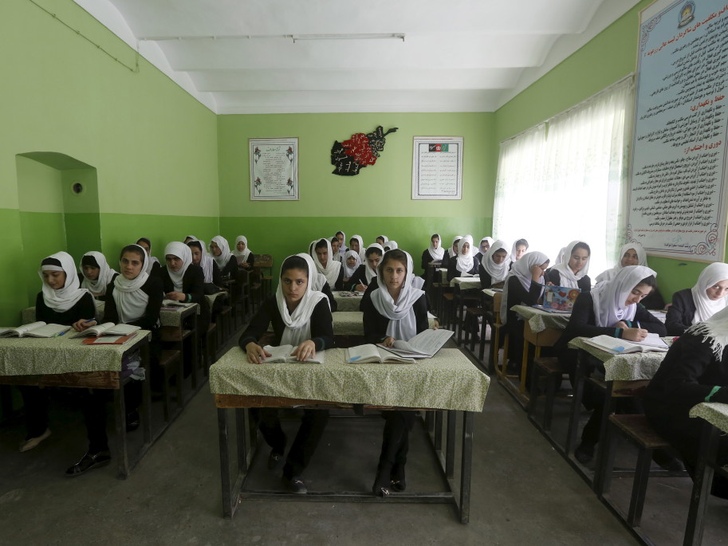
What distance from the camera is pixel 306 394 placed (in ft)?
5.61

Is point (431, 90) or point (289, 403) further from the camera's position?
point (431, 90)

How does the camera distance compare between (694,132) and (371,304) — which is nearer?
(371,304)

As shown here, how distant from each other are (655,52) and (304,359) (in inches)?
154

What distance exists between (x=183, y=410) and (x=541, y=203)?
4.94 meters

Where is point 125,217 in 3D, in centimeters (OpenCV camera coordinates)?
(-276, -65, 467)

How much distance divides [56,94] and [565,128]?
5.29m

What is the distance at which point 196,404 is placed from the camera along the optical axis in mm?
3166

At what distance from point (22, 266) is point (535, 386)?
3933mm

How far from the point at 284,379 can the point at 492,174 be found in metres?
7.03

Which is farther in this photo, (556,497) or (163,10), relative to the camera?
(163,10)

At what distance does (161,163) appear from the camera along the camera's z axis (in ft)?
18.2

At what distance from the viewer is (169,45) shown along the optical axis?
5.49 meters

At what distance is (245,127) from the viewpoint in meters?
7.78

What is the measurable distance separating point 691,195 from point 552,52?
124 inches

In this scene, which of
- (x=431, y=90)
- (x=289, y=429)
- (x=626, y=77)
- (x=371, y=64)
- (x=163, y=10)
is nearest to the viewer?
(x=289, y=429)

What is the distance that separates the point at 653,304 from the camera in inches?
133

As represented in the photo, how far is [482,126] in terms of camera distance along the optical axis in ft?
25.2

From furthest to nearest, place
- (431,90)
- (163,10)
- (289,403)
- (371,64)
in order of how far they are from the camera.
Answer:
(431,90)
(371,64)
(163,10)
(289,403)

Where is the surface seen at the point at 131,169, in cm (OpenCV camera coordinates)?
(-277, -123, 480)

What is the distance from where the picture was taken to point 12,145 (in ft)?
9.95

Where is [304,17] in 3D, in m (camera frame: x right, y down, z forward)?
(-0.70, -3.01, 4.71)

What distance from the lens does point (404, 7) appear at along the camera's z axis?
4.51 metres
